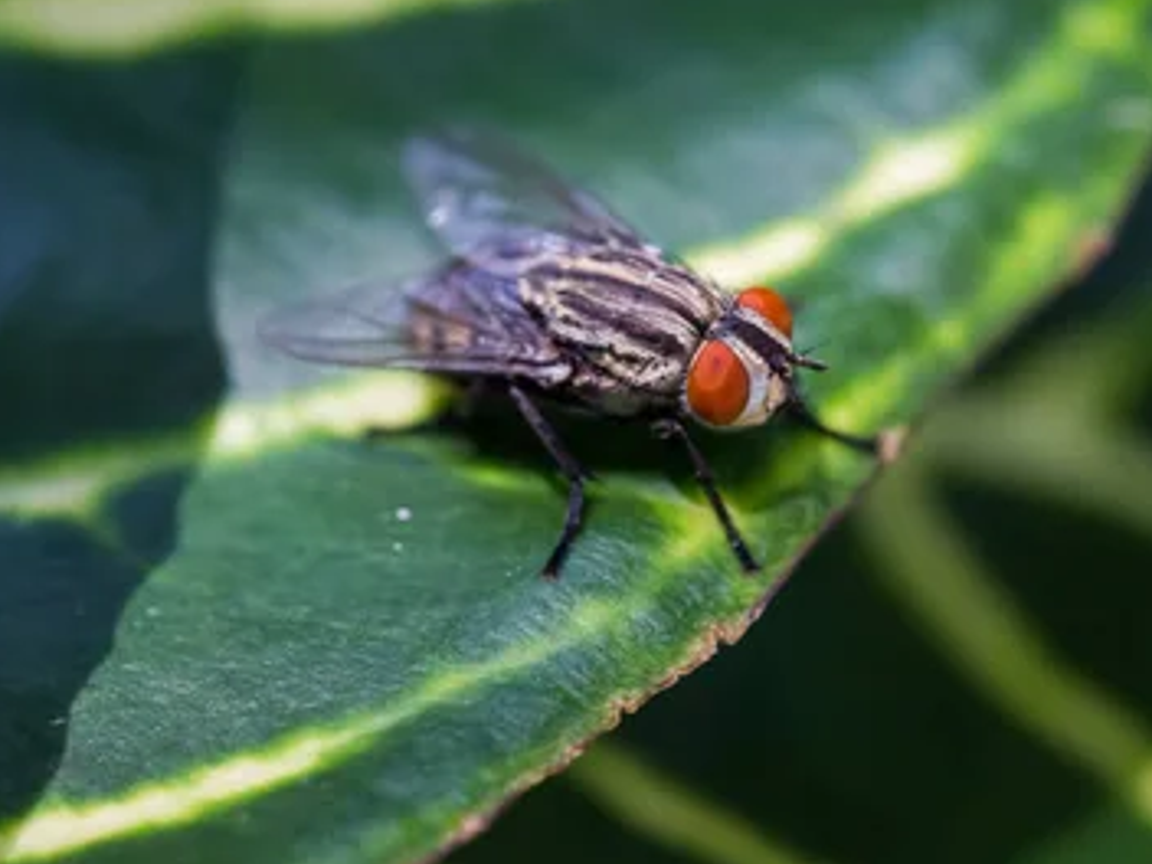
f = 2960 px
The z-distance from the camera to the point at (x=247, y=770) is 4.6 cm.
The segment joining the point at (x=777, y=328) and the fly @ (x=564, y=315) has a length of 0.6 cm.
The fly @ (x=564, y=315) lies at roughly 5.9 cm from the camera.
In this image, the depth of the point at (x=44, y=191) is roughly 5.4 cm.
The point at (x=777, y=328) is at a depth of 5.5 cm.
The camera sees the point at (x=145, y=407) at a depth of 5.2 cm.
